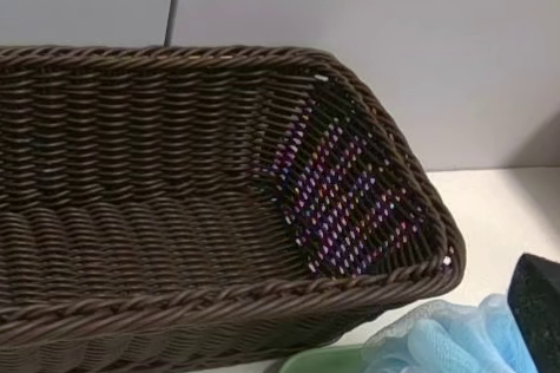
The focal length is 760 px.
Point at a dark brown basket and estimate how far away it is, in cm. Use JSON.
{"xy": [182, 213], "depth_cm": 49.8}
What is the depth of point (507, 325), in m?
0.325
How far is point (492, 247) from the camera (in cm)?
54.3
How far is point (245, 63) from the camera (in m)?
0.460
